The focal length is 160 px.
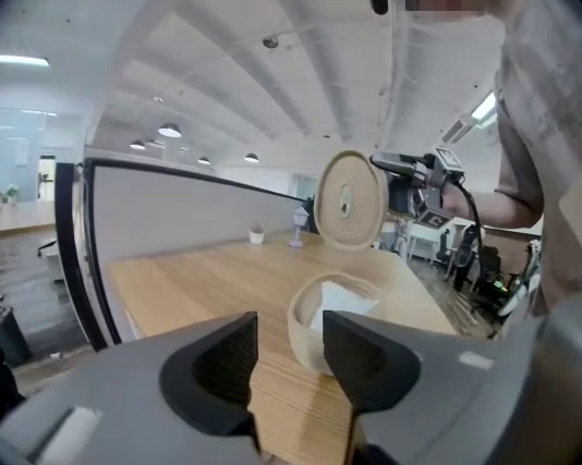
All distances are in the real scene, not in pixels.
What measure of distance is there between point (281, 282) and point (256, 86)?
4849 mm

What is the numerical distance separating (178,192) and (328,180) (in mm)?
454

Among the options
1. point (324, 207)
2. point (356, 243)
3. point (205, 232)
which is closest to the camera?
point (356, 243)

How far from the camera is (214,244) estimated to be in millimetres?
620

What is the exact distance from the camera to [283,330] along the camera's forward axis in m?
0.253

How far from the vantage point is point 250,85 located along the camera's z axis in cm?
327.3

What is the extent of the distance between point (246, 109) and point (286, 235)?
5.367 metres

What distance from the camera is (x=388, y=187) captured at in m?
0.307

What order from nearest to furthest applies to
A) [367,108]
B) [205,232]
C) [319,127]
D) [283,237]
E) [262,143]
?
1. [205,232]
2. [283,237]
3. [367,108]
4. [319,127]
5. [262,143]

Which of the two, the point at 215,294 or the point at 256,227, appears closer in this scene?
the point at 215,294

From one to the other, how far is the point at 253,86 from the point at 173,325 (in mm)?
4987

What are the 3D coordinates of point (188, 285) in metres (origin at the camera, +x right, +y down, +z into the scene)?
(-0.226, 0.116, 0.318)

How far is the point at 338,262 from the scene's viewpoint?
0.657m

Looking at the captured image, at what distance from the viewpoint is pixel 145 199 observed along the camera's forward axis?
371 mm

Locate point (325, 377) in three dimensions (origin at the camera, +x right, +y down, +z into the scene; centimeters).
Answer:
(4.4, 19.0, 17.1)

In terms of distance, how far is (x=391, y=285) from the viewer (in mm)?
497

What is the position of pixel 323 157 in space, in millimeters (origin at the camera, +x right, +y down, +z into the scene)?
(1187, -2810, 5773)

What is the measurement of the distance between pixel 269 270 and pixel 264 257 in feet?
0.348

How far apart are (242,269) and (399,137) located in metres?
5.840

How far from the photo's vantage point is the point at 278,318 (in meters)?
0.282

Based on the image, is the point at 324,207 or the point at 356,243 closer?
the point at 356,243

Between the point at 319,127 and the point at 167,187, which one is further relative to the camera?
the point at 319,127

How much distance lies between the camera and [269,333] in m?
0.240
